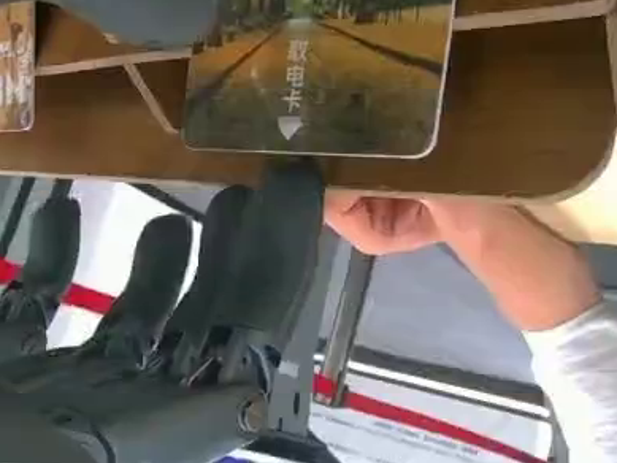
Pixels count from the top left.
the card at 325,11 z-depth = 112 mm
the surface at 425,62 depth (from camera) = 104 mm
depth to the surface at 476,105 = 149 mm
measured depth of the surface at 567,213 = 525 mm
the surface at 463,8 camera distance = 104 mm
the surface at 306,355 or the surface at 398,179 nearer camera = The surface at 398,179
measured depth of the surface at 325,88 = 113 mm
